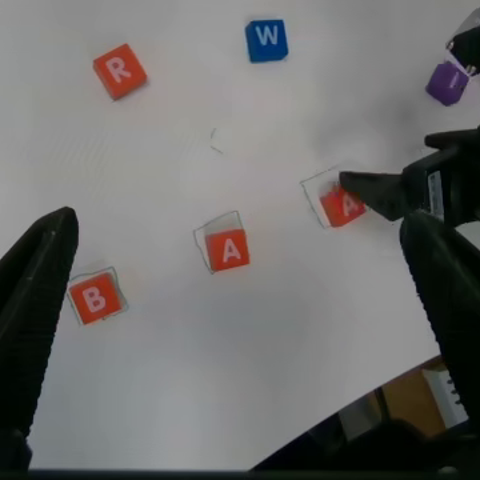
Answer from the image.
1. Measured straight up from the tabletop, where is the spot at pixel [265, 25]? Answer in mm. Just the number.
17
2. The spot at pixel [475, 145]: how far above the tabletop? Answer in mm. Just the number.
134
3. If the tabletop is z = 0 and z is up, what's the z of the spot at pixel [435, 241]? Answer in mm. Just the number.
254
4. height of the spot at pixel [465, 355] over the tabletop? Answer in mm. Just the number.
267
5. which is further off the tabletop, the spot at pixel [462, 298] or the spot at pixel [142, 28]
spot at pixel [462, 298]
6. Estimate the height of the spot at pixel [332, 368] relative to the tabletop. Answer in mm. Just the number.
0
